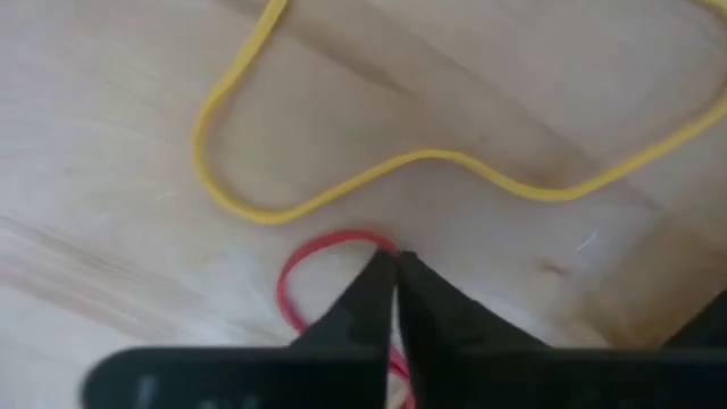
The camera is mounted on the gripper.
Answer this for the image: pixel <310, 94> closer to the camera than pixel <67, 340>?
yes
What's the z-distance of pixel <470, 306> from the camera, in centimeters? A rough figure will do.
about 7 cm
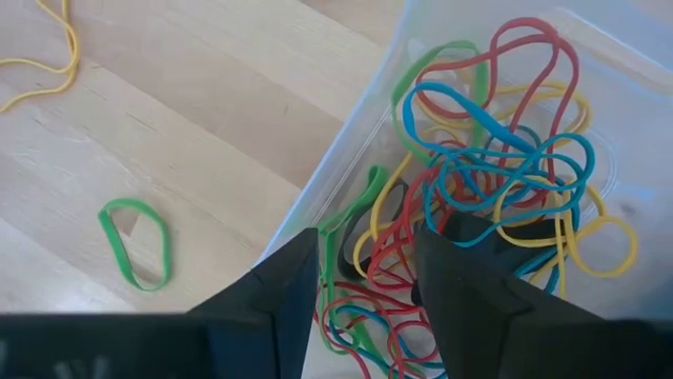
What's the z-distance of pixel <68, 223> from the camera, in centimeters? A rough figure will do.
about 25 cm
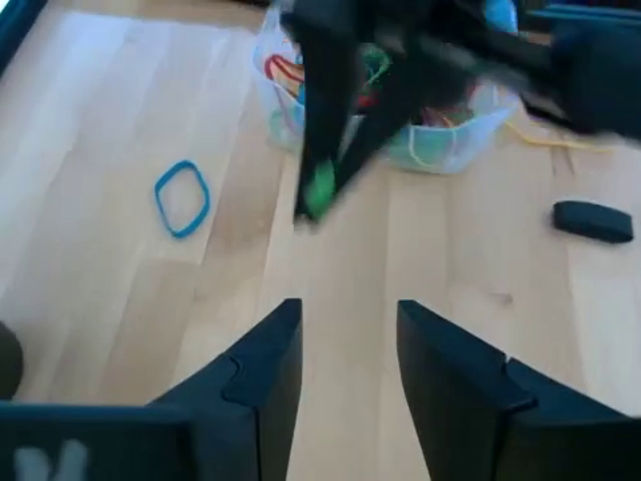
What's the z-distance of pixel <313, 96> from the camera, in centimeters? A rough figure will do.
about 17 cm
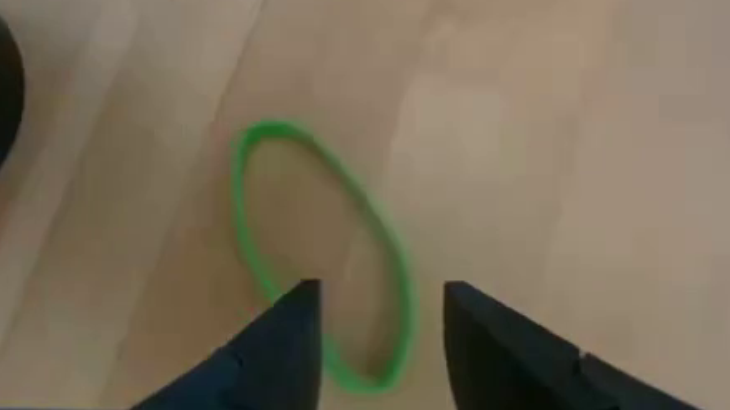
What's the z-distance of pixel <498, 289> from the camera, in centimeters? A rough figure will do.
about 14 cm
